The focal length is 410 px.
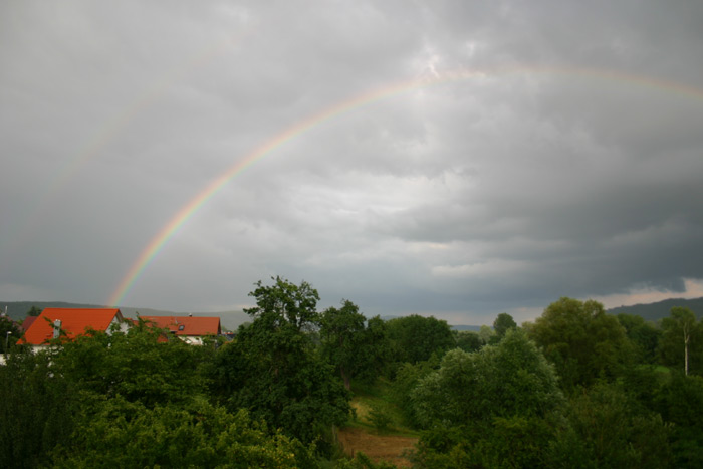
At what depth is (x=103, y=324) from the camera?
5041 centimetres

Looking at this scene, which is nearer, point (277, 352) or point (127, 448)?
point (127, 448)

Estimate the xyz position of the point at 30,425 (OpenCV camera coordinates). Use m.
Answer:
(-10.27, 6.11, 13.19)

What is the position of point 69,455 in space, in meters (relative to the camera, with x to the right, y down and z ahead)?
(-8.24, 6.47, 12.05)

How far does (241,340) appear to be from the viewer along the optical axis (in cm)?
2931

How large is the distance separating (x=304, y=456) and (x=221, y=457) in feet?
9.11

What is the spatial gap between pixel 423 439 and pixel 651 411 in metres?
20.8

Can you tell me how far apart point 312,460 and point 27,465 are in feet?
28.9

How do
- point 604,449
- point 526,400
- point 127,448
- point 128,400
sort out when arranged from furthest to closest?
point 526,400 > point 128,400 > point 604,449 > point 127,448

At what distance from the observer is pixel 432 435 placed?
1945 centimetres

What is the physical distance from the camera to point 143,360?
76.1ft

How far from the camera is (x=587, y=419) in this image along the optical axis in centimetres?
1906

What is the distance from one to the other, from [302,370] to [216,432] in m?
14.8

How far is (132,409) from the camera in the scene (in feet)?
65.5

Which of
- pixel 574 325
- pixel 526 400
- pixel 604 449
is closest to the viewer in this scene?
pixel 604 449

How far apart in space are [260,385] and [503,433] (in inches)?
635

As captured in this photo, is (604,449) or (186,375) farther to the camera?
(186,375)

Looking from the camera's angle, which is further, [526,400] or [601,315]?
[601,315]

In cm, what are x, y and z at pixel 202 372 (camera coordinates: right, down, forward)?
(-1069, 986, 2952)

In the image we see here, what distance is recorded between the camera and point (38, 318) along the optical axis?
5359cm

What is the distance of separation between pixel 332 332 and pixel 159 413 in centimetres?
4144

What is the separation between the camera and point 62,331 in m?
26.5

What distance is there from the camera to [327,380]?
28953 millimetres
